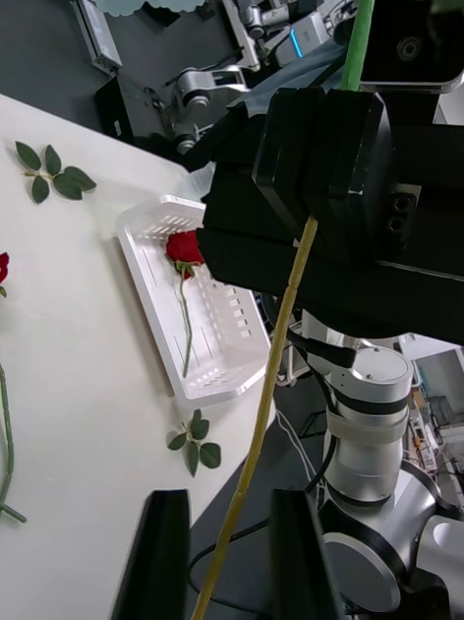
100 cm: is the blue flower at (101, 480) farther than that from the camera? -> not in view
Pick the farther one: the red rose at (183, 249) or pixel (355, 447). -> red rose at (183, 249)
What depth would a depth sensor at the camera report for pixel (17, 491), in cm? Roughly is fine. Digits only. -> 41
